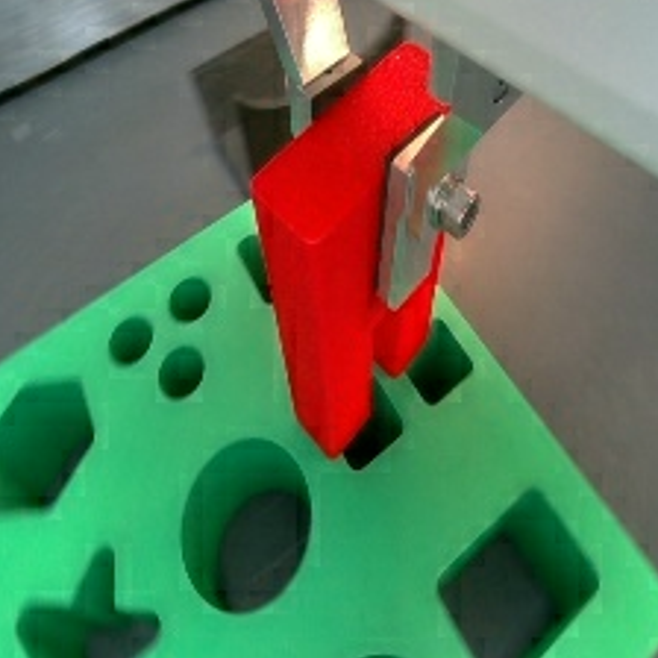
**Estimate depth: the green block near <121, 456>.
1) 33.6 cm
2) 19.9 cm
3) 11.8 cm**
2

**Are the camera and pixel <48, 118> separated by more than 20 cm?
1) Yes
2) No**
1

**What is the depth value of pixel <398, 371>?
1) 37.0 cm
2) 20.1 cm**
2

